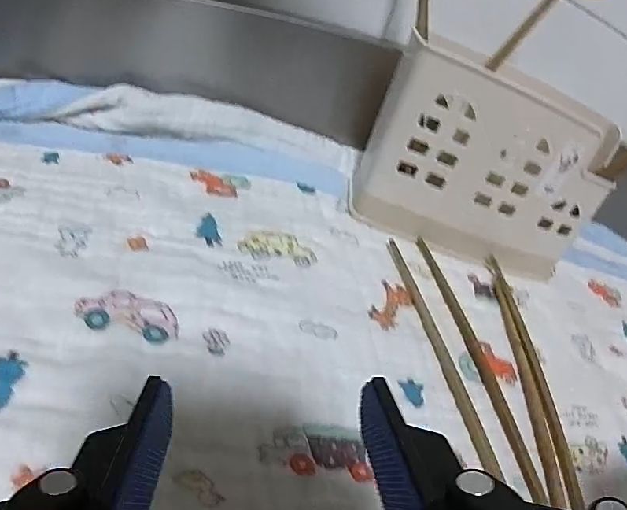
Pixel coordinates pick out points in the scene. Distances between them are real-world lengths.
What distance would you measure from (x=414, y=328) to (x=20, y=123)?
33.7 cm

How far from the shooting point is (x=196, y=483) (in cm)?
18.0

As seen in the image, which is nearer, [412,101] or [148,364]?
[148,364]

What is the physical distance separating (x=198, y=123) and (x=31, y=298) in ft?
0.663

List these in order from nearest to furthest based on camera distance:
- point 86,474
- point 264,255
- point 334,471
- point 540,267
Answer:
point 86,474, point 334,471, point 264,255, point 540,267

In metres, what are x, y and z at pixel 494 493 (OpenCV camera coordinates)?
(0.033, 0.041, 0.073)

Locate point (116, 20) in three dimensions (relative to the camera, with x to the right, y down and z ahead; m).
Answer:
(-0.152, -0.188, 0.330)

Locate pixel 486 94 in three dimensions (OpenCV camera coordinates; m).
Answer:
(0.115, -0.104, 0.292)

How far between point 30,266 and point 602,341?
0.424 metres

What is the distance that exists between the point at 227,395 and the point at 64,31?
0.316 m

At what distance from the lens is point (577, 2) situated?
0.371m

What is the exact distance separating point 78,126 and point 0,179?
3.47 inches

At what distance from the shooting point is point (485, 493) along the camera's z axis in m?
0.074

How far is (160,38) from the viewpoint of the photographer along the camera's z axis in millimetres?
345

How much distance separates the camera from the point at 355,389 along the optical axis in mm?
245

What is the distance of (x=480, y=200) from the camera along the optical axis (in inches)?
13.52

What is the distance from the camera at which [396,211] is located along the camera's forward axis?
1.177 ft

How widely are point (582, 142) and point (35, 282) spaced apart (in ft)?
1.187

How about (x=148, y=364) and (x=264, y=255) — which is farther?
(x=264, y=255)

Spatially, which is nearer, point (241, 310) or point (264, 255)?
point (241, 310)

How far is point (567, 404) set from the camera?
284 mm

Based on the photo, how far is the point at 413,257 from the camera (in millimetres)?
353

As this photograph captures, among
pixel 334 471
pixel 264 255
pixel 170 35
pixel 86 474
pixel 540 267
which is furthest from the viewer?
pixel 540 267
